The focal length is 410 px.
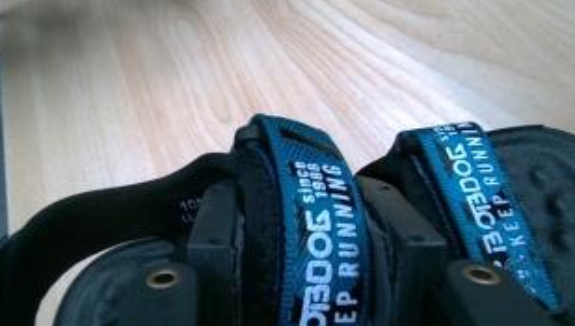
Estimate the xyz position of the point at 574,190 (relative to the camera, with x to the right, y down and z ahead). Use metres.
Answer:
(0.082, 0.008, 0.121)

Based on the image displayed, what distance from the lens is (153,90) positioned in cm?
23.3

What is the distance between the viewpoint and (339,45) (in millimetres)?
225

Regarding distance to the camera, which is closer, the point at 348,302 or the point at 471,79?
the point at 348,302

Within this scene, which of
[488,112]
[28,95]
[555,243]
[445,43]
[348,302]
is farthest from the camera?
[28,95]

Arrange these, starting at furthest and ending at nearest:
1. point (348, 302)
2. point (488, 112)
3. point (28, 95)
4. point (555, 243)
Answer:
point (28, 95)
point (488, 112)
point (555, 243)
point (348, 302)

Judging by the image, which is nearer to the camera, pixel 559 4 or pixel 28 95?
pixel 559 4

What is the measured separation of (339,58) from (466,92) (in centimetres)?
6.5

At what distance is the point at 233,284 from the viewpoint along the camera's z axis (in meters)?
0.068

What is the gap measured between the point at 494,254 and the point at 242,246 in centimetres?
5.6

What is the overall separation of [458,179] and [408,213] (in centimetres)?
3.2

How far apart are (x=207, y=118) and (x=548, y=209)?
6.05 inches

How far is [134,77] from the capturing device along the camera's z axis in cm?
24.2

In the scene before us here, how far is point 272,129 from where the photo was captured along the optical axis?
0.292 ft

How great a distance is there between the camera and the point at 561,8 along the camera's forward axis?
0.210 m

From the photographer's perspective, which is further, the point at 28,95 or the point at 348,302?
the point at 28,95

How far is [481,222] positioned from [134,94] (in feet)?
0.655

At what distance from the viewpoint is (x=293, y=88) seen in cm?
21.3

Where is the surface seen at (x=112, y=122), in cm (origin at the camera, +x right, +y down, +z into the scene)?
(-9.9, -2.3, 22.5)

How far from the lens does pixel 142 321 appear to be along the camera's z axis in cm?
5.4

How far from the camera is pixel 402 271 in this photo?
0.223ft

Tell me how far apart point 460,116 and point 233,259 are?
150 millimetres

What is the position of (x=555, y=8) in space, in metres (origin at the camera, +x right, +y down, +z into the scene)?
(0.132, -0.076, 0.211)
